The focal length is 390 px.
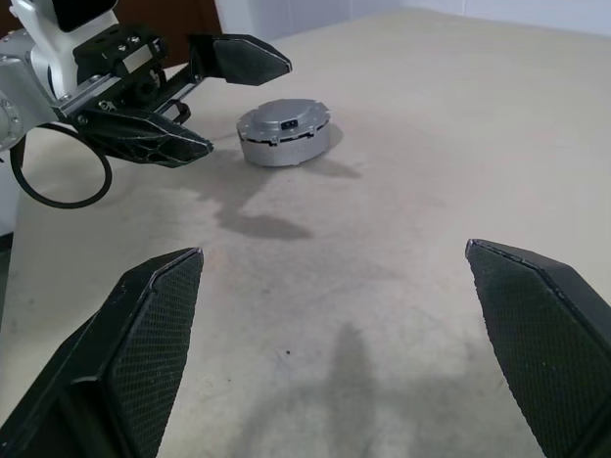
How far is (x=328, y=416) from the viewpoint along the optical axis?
0.181m

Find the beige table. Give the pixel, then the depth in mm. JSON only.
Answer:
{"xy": [403, 172], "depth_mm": 326}

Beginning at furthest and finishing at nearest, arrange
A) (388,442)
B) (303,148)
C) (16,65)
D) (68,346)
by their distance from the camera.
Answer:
(303,148) → (16,65) → (388,442) → (68,346)

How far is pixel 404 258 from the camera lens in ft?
0.828

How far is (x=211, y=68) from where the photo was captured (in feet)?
0.905

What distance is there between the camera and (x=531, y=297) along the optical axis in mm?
75

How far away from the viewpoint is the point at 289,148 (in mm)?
345

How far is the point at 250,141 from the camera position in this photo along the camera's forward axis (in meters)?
0.352

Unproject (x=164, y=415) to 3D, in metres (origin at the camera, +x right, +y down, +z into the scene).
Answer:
(-0.028, 0.037, 0.075)

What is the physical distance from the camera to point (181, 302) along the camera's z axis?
0.086 meters

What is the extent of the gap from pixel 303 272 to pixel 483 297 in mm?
165

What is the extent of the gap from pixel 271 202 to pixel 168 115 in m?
0.108

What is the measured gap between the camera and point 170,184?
1.187 feet

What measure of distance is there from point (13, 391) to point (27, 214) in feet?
0.650

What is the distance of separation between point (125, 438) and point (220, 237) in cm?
23.7

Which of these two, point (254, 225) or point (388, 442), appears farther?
point (254, 225)

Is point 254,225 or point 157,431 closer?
point 157,431

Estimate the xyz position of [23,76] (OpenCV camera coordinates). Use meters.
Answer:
(-0.174, -0.094, 0.233)
